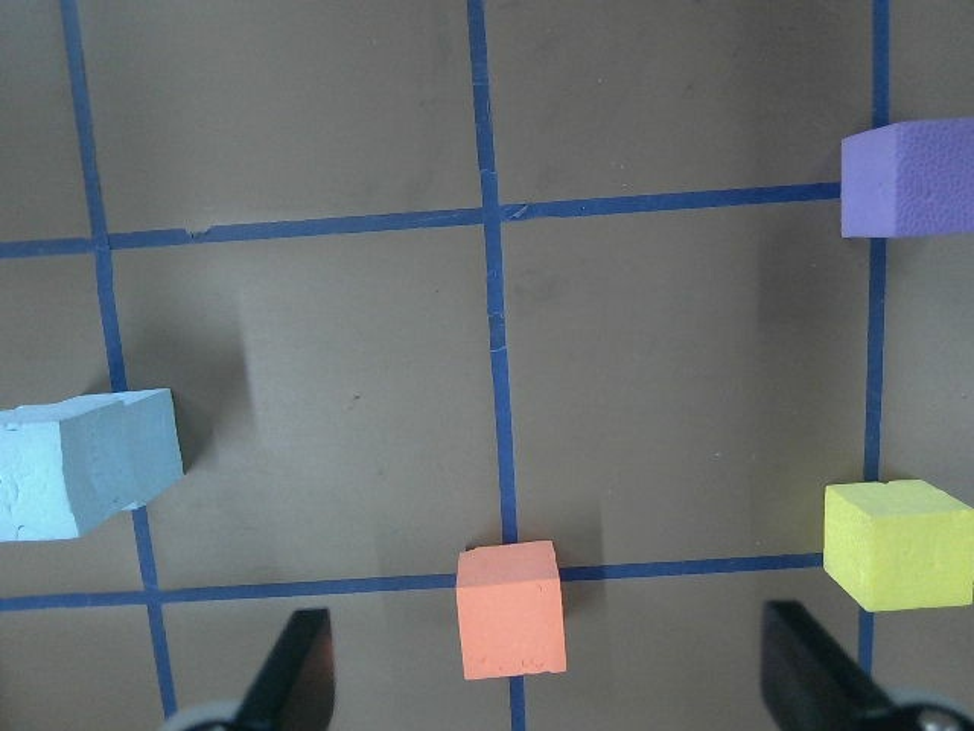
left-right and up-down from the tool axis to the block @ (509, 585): 0.2cm to the left and 9.2cm down
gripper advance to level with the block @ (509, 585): 24.0cm
